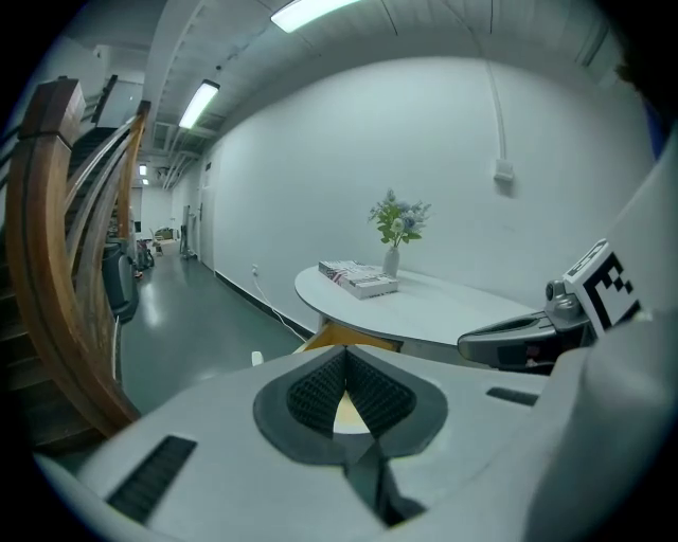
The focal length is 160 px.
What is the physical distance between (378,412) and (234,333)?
1442 mm

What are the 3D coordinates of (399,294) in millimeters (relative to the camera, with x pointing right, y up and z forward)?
(177, -78, 464)

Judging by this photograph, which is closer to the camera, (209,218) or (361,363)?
(361,363)

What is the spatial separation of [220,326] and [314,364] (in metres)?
1.541

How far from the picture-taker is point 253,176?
4.328ft

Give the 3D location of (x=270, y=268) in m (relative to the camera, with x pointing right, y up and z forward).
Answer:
(-0.616, 0.007, 1.322)

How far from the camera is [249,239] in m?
1.446

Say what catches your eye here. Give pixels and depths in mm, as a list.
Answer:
- drawer (350, 338): 475 mm

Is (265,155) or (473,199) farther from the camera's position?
(265,155)

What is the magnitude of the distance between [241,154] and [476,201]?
7.278ft

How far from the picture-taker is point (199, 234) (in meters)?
2.368

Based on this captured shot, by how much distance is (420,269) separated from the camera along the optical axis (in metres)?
0.753

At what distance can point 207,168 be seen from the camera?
203.8 cm

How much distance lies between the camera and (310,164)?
98.2 cm

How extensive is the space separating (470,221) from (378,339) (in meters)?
0.669

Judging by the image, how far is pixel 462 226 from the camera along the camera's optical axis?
627 mm

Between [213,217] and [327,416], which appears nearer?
[327,416]

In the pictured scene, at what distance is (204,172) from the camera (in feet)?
6.892
